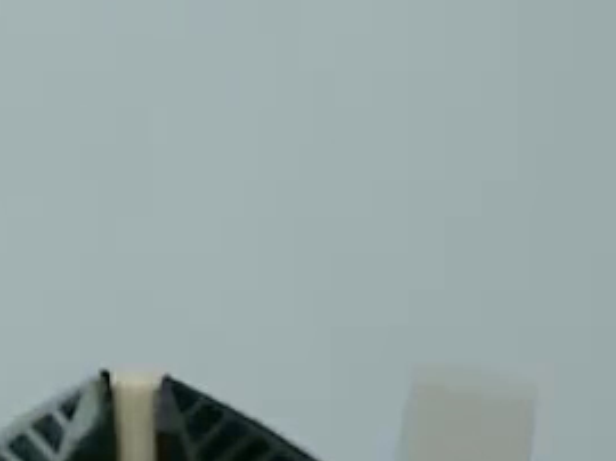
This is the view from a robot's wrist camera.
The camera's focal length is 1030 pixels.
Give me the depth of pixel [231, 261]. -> 38.9 cm
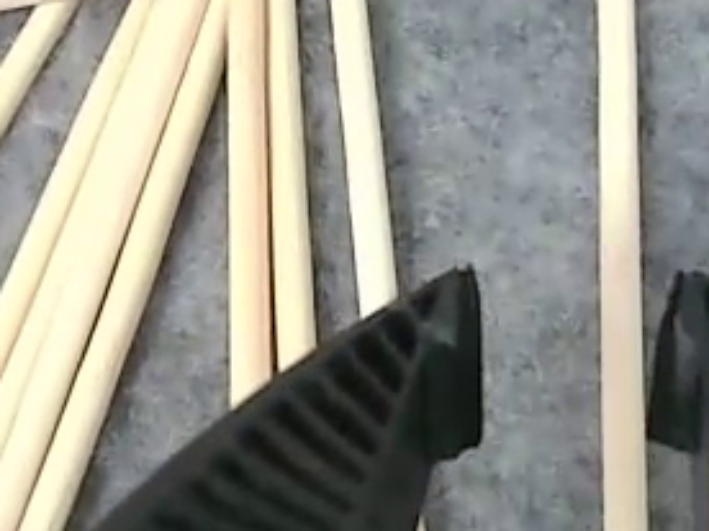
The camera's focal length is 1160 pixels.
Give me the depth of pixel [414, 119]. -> 18.2 cm
